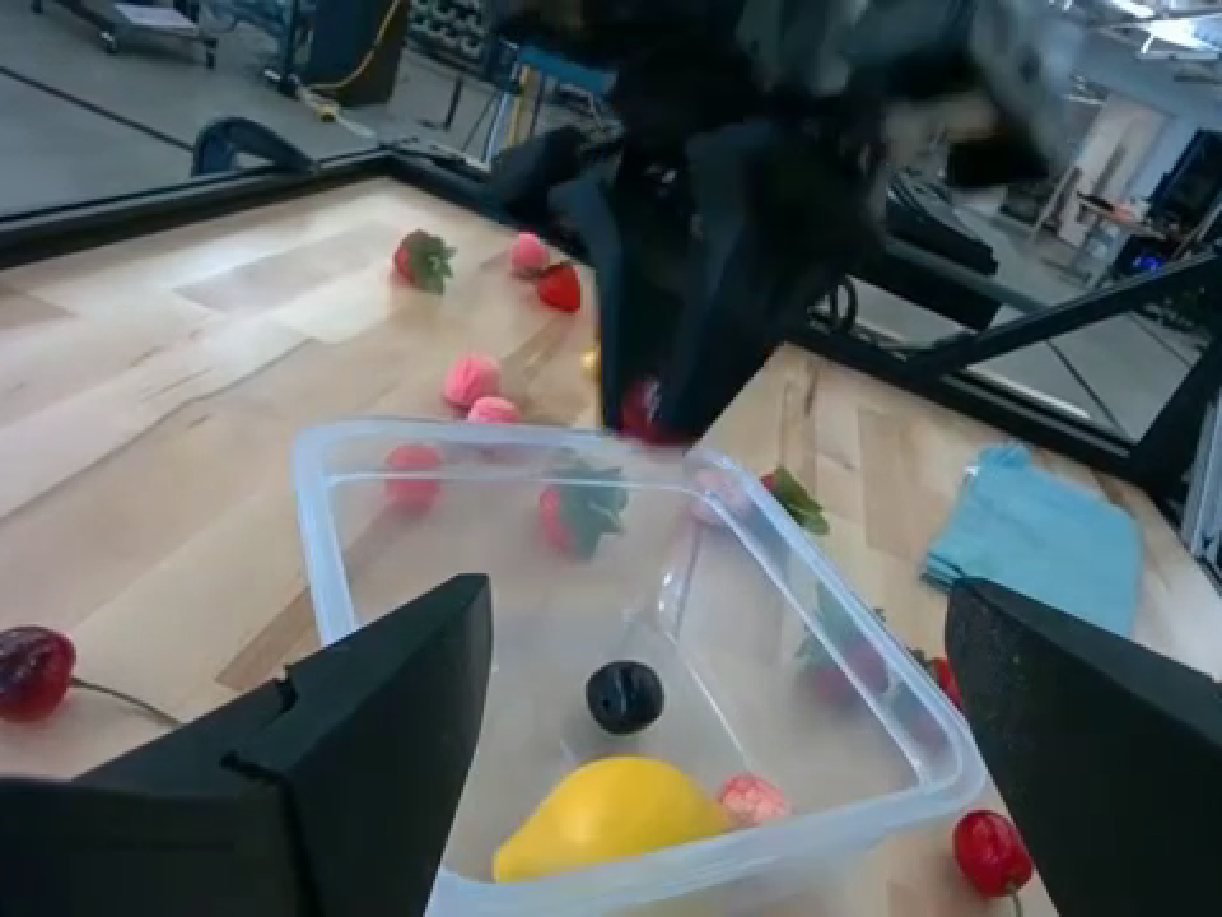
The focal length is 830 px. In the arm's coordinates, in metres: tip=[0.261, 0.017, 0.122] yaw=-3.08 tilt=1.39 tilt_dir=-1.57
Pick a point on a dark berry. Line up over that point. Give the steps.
Dark berry: at (622, 689)
Spot straight below the gripper: below the picture
Error right in the picture ≈ 0.029 m
Error up in the picture ≈ 0.123 m
Picture right, in the arm's axes = (cos(yaw), sin(yaw)) = (cos(-3.08), sin(-3.08)) = (-0.998, -0.062)
Picture up, in the arm's axes = (-sin(yaw), cos(yaw)) = (0.062, -0.998)
Move = error right × picture right + error up × picture up = 0.029 × (-0.998, -0.062) + 0.123 × (0.062, -0.998) = (-0.021, -0.125) m
Goal = tip + move = (0.261, 0.017) + (-0.021, -0.125) = (0.240, -0.108) m
Distance to move = √((-0.021)² + (-0.125)²) = 0.127 m
Lined up before moving (within 0.02 m)? 0.127 ≥ 0.02, so no
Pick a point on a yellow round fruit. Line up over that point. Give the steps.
Yellow round fruit: at (627, 806)
Spot straight below the gripper: below the picture
Error right in the picture ≈ 0.021 m
Error up in the picture ≈ 0.050 m
Picture right, in the arm's axes = (cos(yaw), sin(yaw)) = (cos(-3.08), sin(-3.08)) = (-0.998, -0.062)
Picture up, in the arm's axes = (-sin(yaw), cos(yaw)) = (0.062, -0.998)
Move = error right × picture right + error up × picture up = 0.021 × (-0.998, -0.062) + 0.050 × (0.062, -0.998) = (-0.018, -0.051) m
Goal = tip + move = (0.261, 0.017) + (-0.018, -0.051) = (0.243, -0.034) m
Distance to move = √((-0.018)² + (-0.051)²) = 0.054 m
Lined up before moving (within 0.02 m)? 0.054 ≥ 0.02, so no
